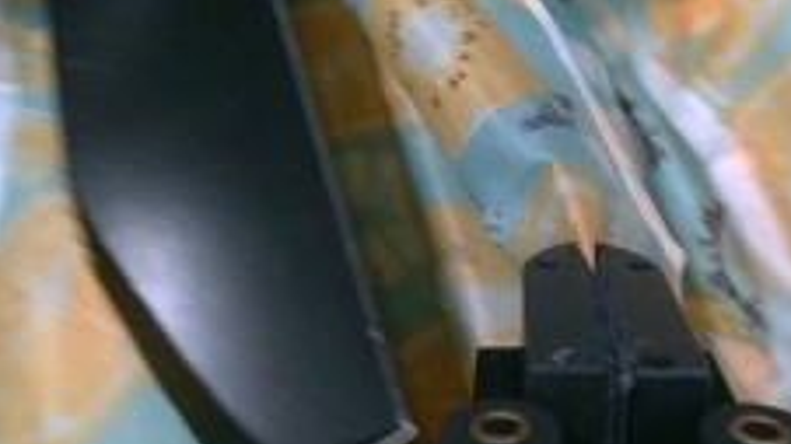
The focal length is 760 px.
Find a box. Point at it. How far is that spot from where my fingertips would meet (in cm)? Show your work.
Where the fingertips would meet: pixel (570, 292), depth ≈ 11.2 cm
Box: pixel (204, 159), depth ≈ 14.9 cm
Forward = object depth - fingertip depth = 14.9 - 11.2 = 3.7 cm
Right of the fingertips ≈ -6.9 cm
Down from the fingertips ≈ -2.4 cm
Total distance = sqrt(forward^2 + right^2 + down^2) = sqrt(3.7^2 + (-6.9)^2 + (-2.4)^2) = 8.2 cm
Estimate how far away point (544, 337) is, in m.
0.083
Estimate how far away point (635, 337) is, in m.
0.082
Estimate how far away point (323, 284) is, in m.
0.138
